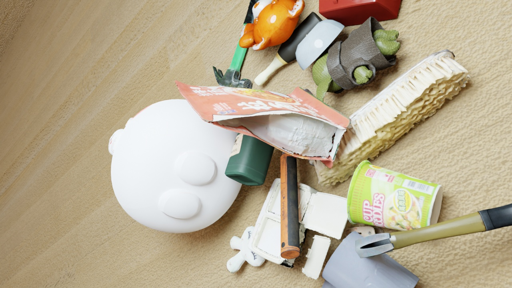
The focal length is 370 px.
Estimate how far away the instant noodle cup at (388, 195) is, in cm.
52.2
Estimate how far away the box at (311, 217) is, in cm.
60.8
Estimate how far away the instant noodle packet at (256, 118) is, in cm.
54.3
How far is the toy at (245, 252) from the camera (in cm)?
70.7
